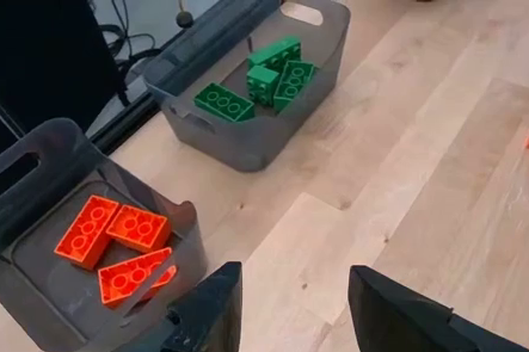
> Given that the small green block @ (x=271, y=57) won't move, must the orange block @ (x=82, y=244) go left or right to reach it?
right
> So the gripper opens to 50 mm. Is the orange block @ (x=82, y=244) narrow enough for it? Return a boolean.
True
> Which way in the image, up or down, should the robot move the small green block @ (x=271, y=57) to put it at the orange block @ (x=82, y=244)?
down
